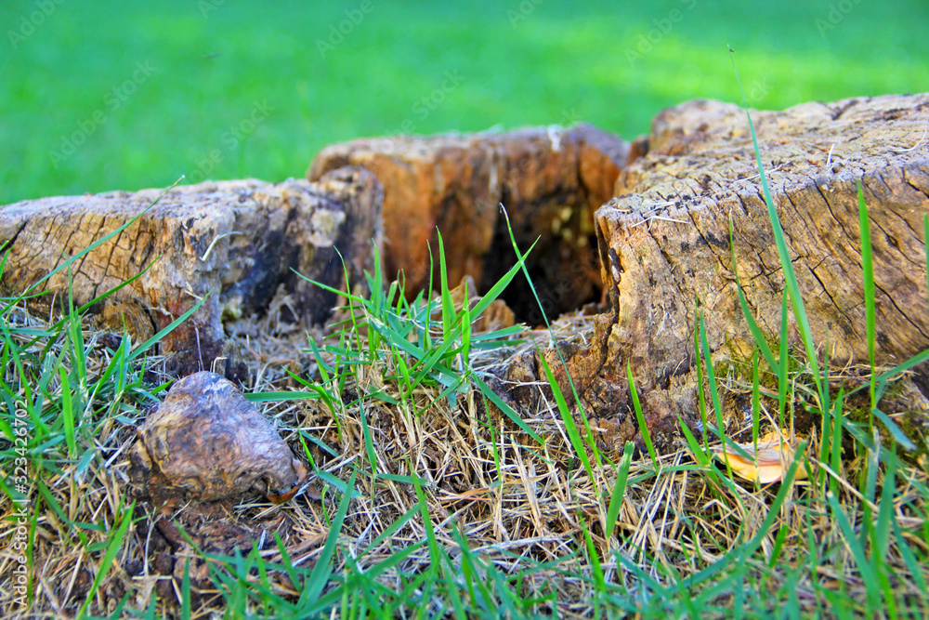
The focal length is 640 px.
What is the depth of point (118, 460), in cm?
33.1
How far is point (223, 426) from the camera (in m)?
0.324
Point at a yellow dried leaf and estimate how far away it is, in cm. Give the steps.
Pixel: (764, 458)
Edges: (716, 457), (793, 455)
Span in the image = √((793 − 716)² + (457 − 455)²) = 77 px
True span ≈ 3.8 cm
Depth = focal length × true span ÷ span in the image = 640 × 3.8 ÷ 77 = 31.6 cm
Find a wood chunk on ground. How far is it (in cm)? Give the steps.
Pixel: (210, 446)
Edges: (139, 435), (301, 463)
Span in the image = √((301 − 139)² + (463 − 435)²) = 164 px
True span ≈ 8.2 cm
Depth = focal length × true span ÷ span in the image = 640 × 8.2 ÷ 164 = 32.0 cm
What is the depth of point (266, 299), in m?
0.479
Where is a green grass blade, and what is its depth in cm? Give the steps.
Pixel: (786, 257)
Edges: (730, 50), (825, 404)
Span in the image = √((825 − 730)² + (404 − 50)²) = 367 px
True span ≈ 17.3 cm
Depth = focal length × true span ÷ span in the image = 640 × 17.3 ÷ 367 = 30.2 cm
